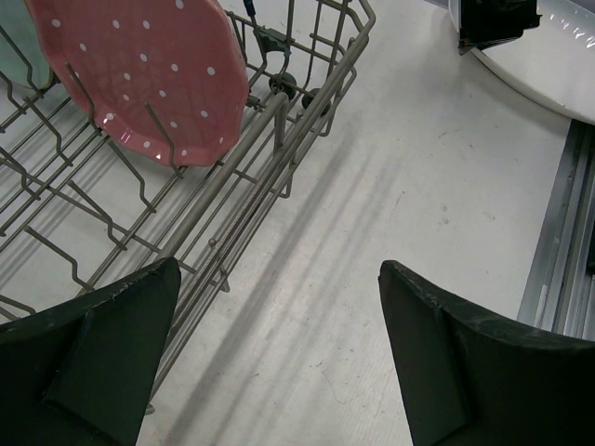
Prompt: Would tapping the mint green plate at column 17, row 25 from the right move it closer to the middle of the image?
Response: no

Prompt: After flipping this image so top swaps with bottom, is the pink dotted plate at column 168, row 55 on the right or left?
Response: left

